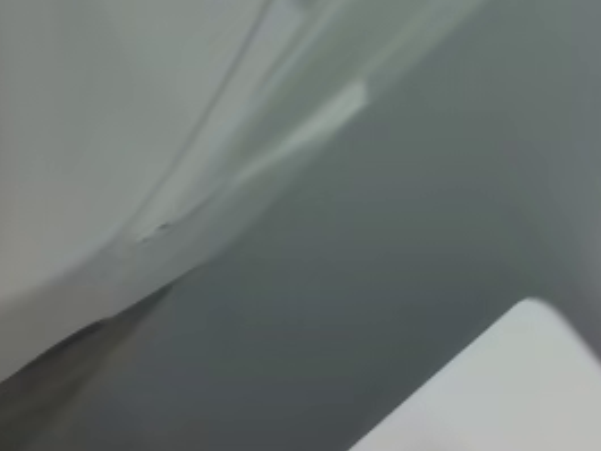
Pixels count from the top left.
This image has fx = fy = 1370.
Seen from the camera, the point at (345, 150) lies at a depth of 43.1 inches.
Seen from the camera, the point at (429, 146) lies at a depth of 41.2 inches.
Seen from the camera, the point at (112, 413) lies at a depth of 53.6 inches.
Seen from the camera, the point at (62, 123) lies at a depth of 9.3 inches.
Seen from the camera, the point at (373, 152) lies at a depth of 42.5 inches.
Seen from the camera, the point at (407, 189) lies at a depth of 42.2 inches.
